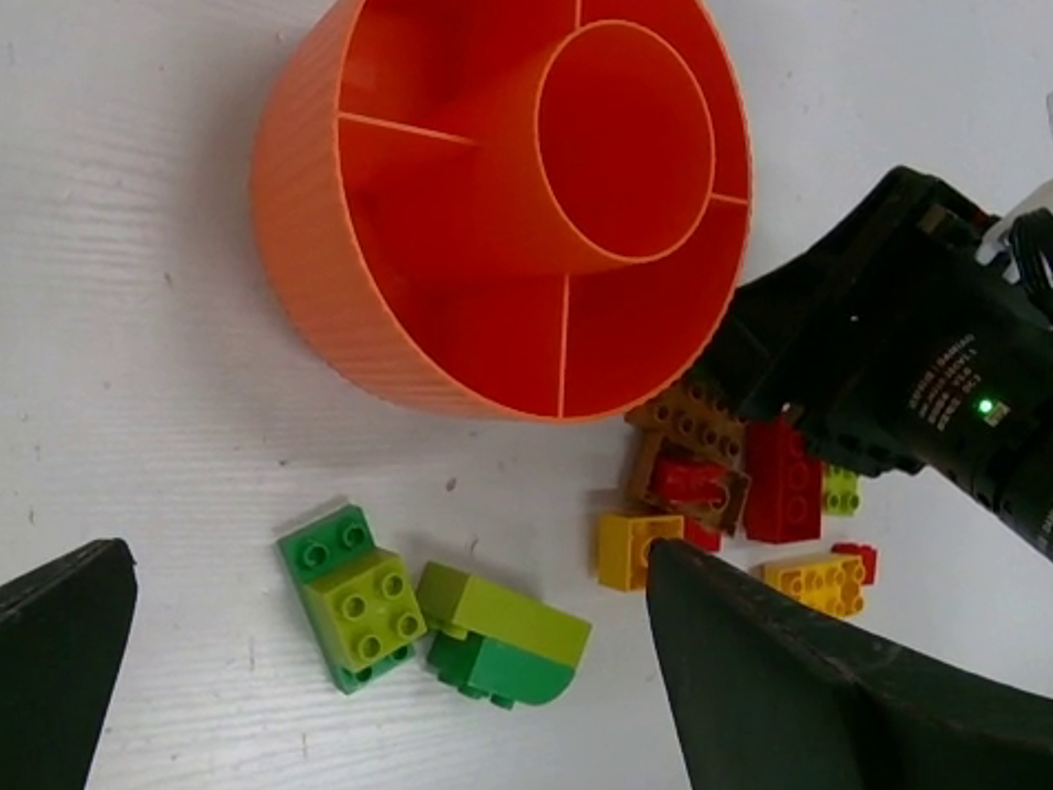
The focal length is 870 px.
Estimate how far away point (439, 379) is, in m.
0.237
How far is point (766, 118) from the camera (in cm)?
41.7
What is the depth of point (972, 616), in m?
0.531
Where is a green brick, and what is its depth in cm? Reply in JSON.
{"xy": [483, 667], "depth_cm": 32.3}
